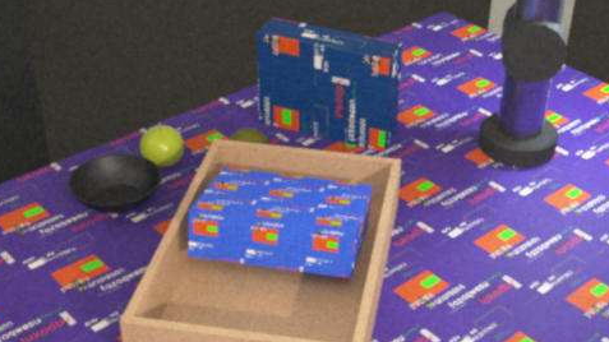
So how far away from us is the box at (281, 222) in this picture? Use meters.

1.12 m

Estimate the camera's range to the bowl at (115, 183). Use meters.

1.37 m

Does the spot at (230, 165) or the spot at (470, 115) sit farther from the camera?

the spot at (470, 115)

Checking: how far is the spot at (396, 269) from my camera right now? Use meters.

1.22 m

